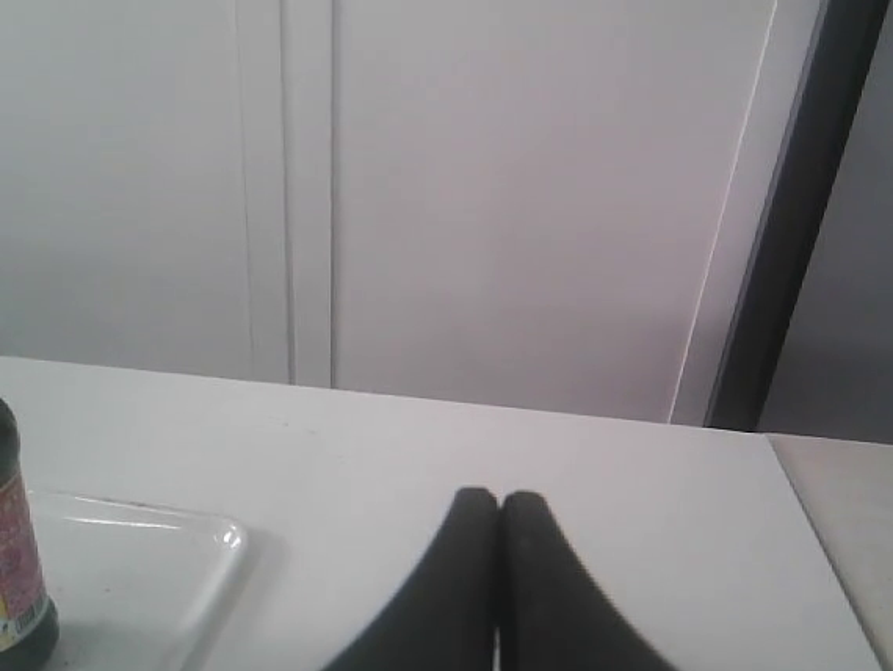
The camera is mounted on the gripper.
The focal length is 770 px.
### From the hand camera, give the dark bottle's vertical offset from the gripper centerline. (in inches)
down by 8.4 in

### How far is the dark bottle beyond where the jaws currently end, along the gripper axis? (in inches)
9.6 in

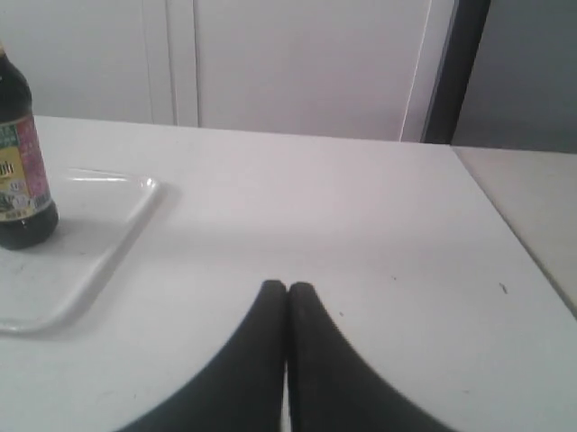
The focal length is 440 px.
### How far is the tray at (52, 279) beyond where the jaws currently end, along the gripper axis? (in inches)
10.2 in

